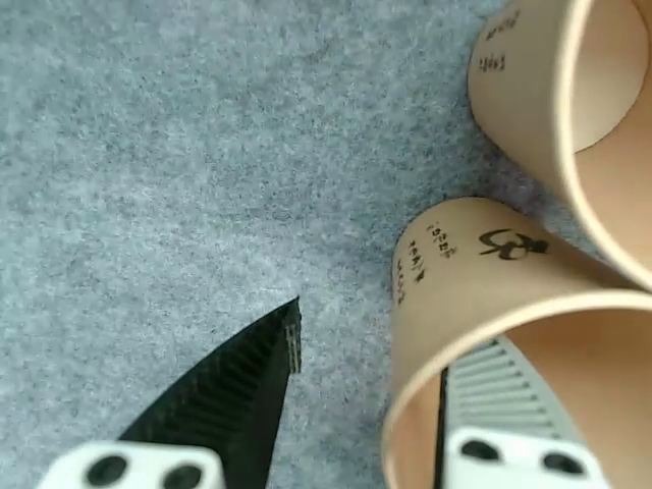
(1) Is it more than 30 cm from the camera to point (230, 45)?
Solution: No.
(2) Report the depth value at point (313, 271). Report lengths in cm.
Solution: 17 cm.
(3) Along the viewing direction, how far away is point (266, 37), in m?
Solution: 0.14 m.
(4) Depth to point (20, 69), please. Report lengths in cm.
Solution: 15 cm.
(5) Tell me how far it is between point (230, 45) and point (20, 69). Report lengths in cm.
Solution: 7 cm.
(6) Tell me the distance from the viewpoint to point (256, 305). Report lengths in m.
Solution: 0.18 m.
